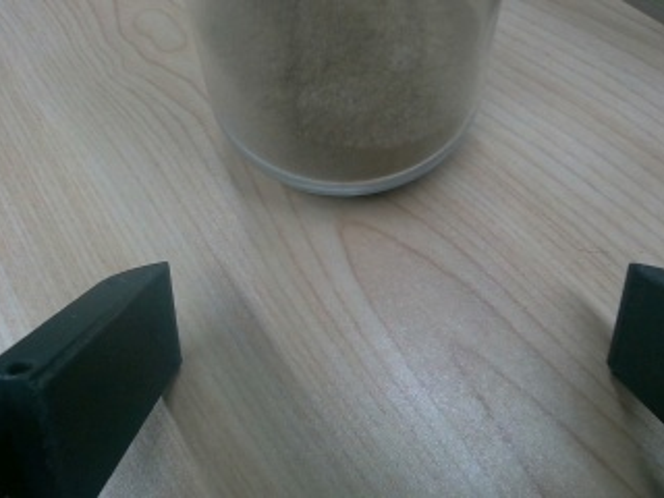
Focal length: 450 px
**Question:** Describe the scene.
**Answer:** A clear, rounded container with brownish contents stands on a light wood-grain surface, cut off by the top of the view. Two dark gripper fingers reach in from the left and right edges, with open space between them.

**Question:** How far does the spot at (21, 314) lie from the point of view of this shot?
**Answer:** About 8.9 centimeters

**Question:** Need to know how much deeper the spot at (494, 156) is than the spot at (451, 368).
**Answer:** About 2.0 centimeters

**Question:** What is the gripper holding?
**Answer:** Nothing; it's empty.

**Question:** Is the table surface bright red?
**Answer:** No, it is a pale wood-grain surface.

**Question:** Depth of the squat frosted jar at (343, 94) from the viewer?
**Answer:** About 7.3 centimeters

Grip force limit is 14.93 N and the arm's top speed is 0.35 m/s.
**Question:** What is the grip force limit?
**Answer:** 14.93 N

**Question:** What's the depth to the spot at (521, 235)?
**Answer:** About 9.0 centimeters

